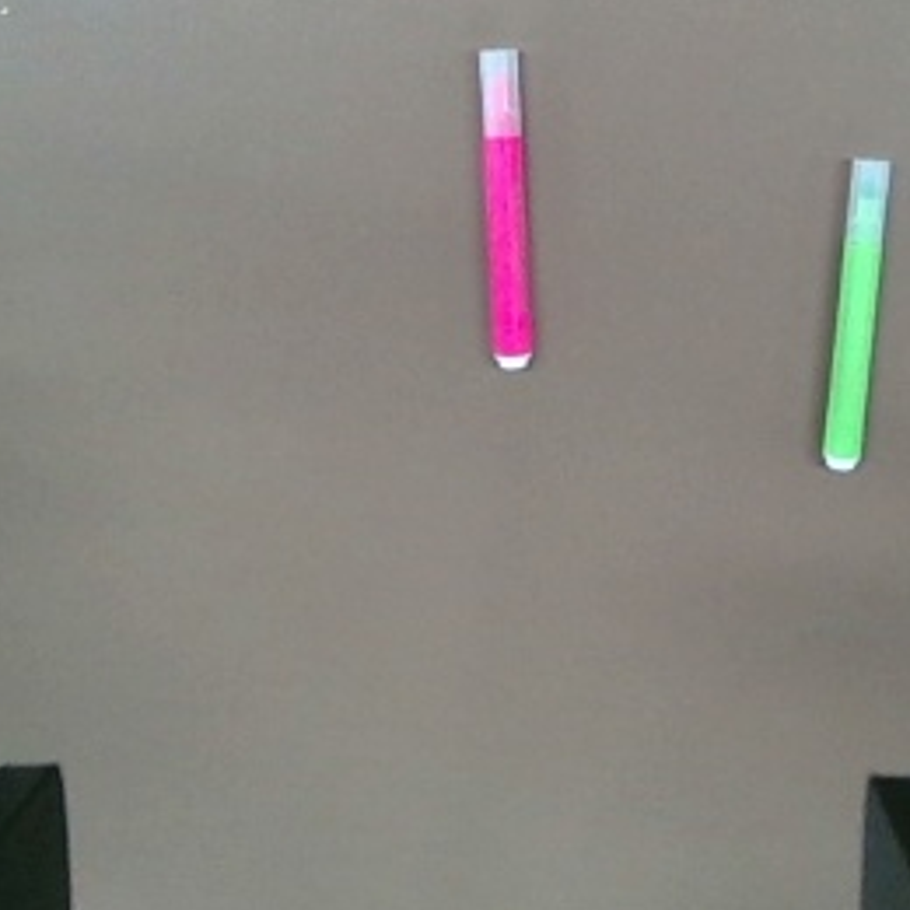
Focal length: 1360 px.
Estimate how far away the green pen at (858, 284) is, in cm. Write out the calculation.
Actual size ~ 13.2 cm
Endpoints: (841, 471), (871, 157)
Size in the image = sqrt((871 - 841)**2 + (471 - 157)**2) = 315 px
Depth = focal length * actual size / size in the image = 1360 * 13.2 / 315 = 57.0 cm
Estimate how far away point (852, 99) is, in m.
0.55
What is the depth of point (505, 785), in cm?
61.4
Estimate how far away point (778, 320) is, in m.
0.57
